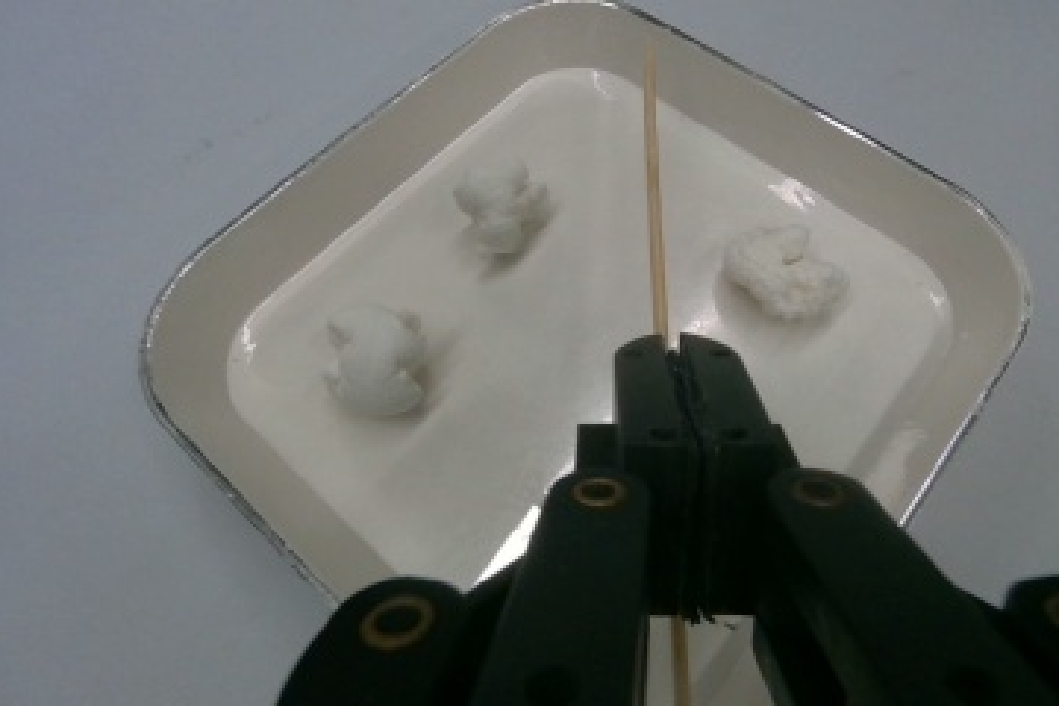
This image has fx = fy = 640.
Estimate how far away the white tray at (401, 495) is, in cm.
13.8
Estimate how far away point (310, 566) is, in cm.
11.4
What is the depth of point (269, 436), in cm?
14.1
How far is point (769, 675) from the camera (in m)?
0.075
